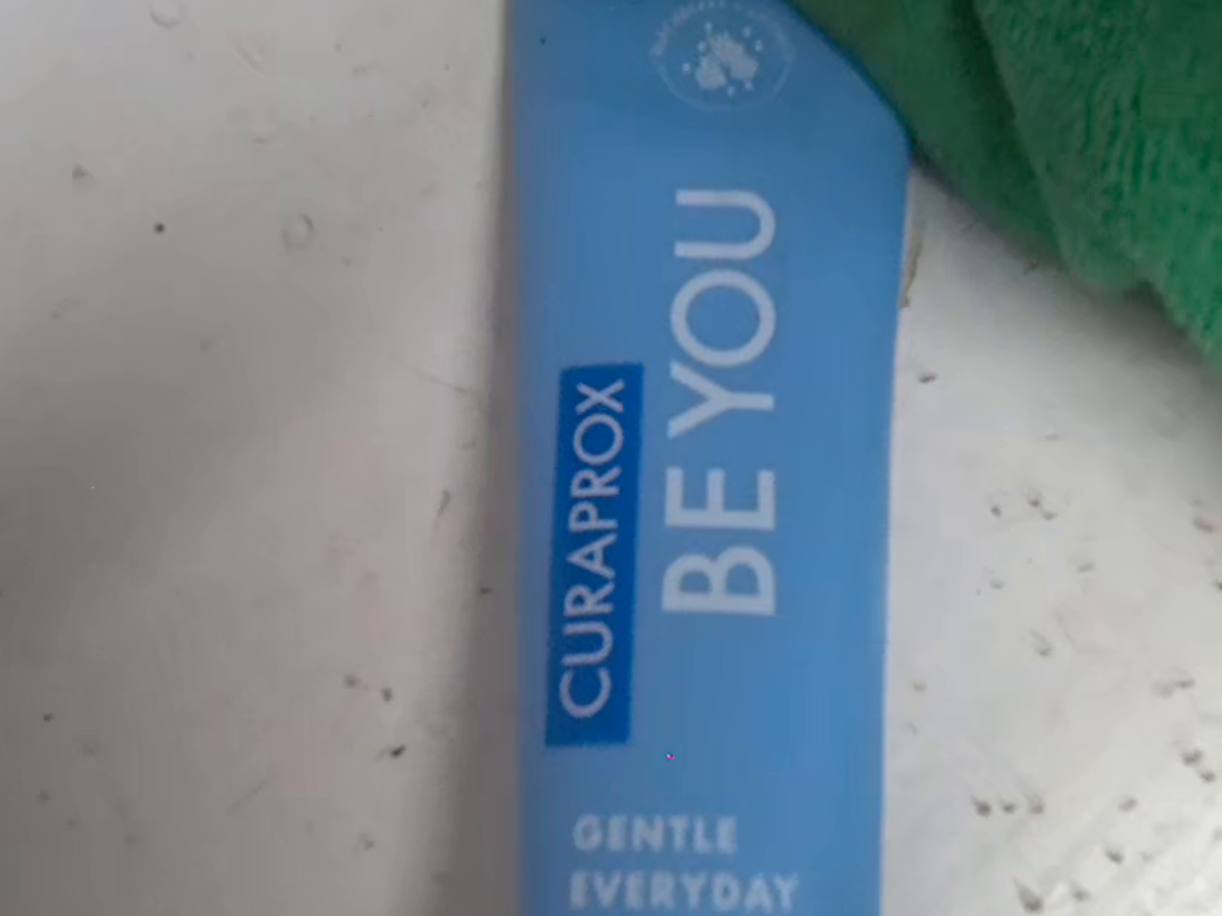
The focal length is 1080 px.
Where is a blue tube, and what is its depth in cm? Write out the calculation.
Position in the image: (713, 154)
Edge pixels: (531, 694), (882, 690)
Size in pixels = √((882 - 531)² + (694 - 690)²) = 351 px
Physical size ≈ 3.1 cm
Depth = focal length × physical size / size in pixels = 1080 × 3.1 / 351 = 9.5 cm
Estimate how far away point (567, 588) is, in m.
0.093
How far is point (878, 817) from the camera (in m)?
0.097
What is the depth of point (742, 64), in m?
0.104
